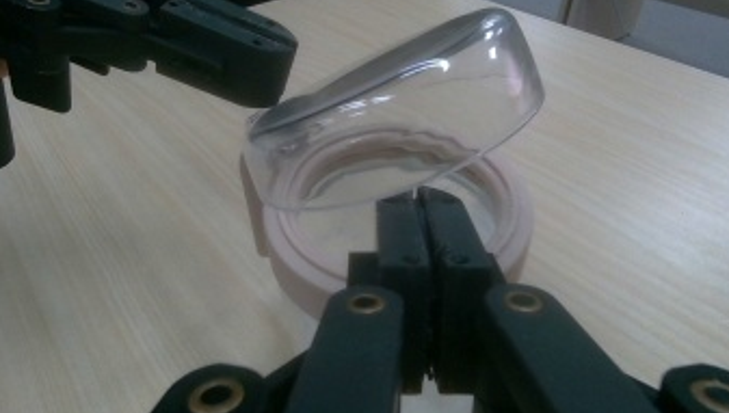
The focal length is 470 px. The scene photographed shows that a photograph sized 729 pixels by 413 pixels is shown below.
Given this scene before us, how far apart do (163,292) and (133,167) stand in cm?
11.1

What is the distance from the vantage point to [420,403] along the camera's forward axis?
0.19 metres

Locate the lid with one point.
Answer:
(399,120)

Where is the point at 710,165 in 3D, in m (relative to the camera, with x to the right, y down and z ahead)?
(0.221, -0.026, 0.294)

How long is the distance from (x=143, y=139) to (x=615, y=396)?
13.11 inches

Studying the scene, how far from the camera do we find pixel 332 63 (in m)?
0.40

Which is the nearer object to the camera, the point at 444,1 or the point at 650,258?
the point at 650,258

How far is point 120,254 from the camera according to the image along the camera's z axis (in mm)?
248

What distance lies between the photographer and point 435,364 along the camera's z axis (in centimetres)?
8.0

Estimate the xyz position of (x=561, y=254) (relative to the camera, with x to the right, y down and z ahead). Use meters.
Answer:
(0.102, 0.025, 0.243)

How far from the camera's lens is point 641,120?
33.4 centimetres

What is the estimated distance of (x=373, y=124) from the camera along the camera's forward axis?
0.380ft

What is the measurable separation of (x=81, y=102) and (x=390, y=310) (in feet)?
1.25

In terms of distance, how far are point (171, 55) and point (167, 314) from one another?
0.13 meters

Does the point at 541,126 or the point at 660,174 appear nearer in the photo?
the point at 660,174

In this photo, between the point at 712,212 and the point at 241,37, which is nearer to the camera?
the point at 241,37

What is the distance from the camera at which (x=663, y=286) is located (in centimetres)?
22.7

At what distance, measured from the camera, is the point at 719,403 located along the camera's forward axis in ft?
0.18
